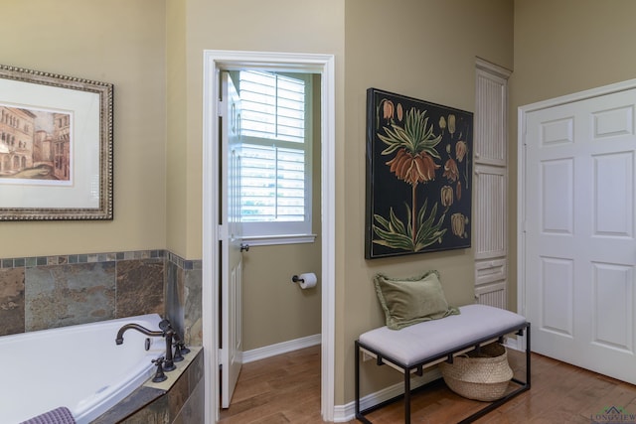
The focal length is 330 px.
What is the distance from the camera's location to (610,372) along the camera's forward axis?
235 centimetres

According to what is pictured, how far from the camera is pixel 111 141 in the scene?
2.04m

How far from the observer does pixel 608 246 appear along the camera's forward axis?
2.35 meters

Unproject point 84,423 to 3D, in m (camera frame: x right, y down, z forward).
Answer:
(-0.80, 0.73, 1.12)

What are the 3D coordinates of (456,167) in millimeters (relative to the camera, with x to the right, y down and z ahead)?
(1008, -325, 2365)

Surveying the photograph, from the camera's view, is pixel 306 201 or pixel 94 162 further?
pixel 306 201

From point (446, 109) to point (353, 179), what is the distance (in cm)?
95

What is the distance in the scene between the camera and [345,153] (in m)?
1.89

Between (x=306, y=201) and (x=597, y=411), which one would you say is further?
(x=306, y=201)

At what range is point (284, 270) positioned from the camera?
2.80m

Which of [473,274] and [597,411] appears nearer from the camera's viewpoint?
[597,411]

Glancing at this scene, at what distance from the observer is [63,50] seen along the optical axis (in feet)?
6.31

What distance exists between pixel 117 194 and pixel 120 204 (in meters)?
0.07

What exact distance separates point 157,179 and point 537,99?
3.07m

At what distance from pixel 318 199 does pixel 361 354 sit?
4.83 ft

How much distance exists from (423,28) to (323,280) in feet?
5.98

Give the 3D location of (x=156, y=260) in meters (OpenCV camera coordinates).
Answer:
(-1.08, 0.32, 2.17)

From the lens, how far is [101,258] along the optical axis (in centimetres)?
202

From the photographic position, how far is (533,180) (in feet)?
9.08

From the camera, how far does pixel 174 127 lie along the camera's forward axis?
6.62 ft

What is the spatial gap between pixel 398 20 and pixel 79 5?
1.96 m
